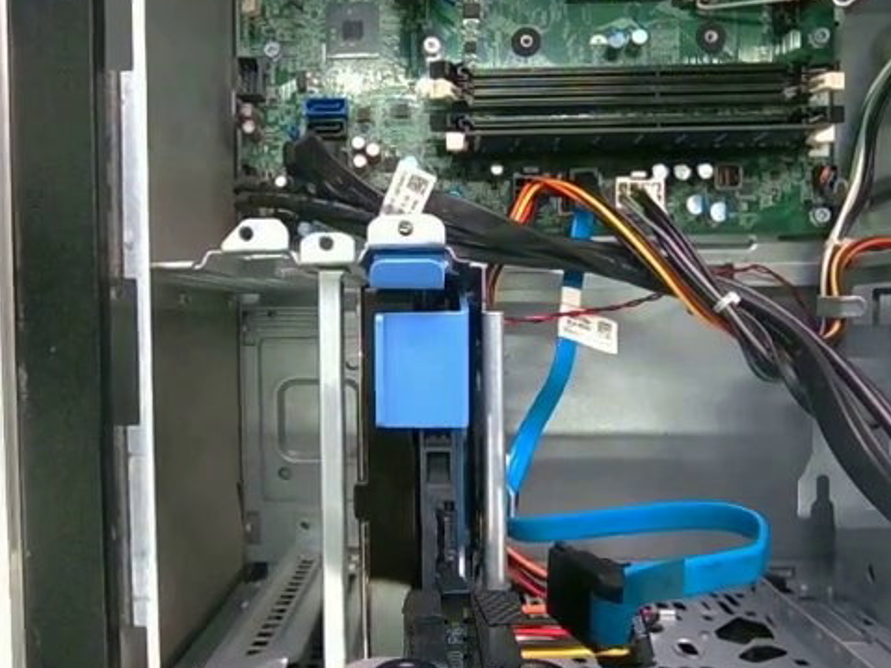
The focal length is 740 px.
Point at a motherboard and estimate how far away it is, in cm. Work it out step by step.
Location: (495, 34)
Edge pixels: (239, 60), (834, 60)
Apparent size = 834 - 239 = 595 px
Physical size ≈ 24.2 cm
Distance from the camera = focal length · physical size / apparent size = 740 · 24.2 / 595 = 30.1 cm
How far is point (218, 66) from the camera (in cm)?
28.1
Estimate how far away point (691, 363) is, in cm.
32.0
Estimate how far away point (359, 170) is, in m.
0.30
